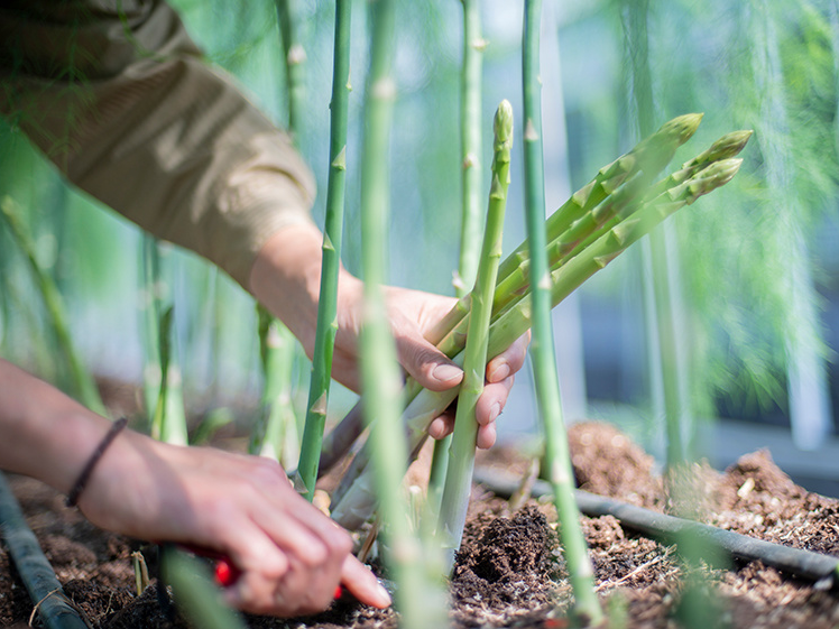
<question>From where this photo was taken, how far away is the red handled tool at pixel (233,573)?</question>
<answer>39.8 cm</answer>
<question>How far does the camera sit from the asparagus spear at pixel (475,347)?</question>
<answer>50.9 cm</answer>
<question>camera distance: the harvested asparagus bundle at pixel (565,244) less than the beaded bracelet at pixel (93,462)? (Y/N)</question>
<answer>N</answer>
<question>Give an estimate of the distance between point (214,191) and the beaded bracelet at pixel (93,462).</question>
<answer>32.9 cm</answer>
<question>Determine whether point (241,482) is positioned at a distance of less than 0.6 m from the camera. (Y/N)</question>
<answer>Y</answer>
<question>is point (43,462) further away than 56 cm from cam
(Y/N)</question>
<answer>N</answer>
